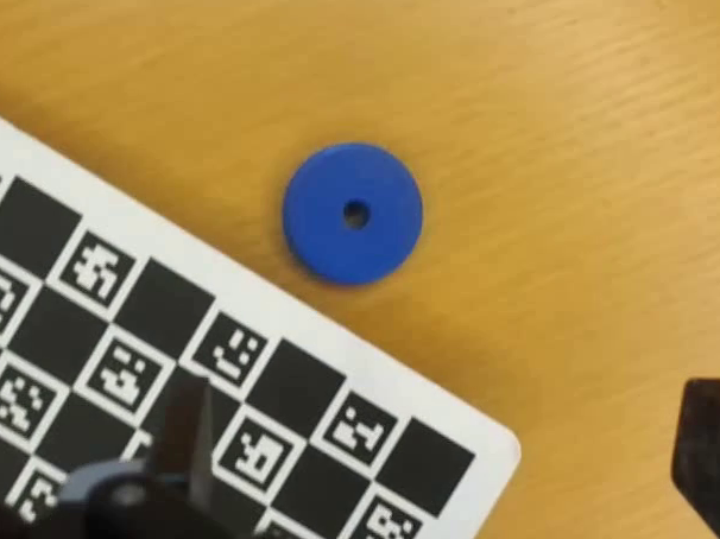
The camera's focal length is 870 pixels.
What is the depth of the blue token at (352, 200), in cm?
23.0
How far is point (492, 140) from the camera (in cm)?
24.2
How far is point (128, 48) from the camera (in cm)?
23.2
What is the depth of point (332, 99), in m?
0.237
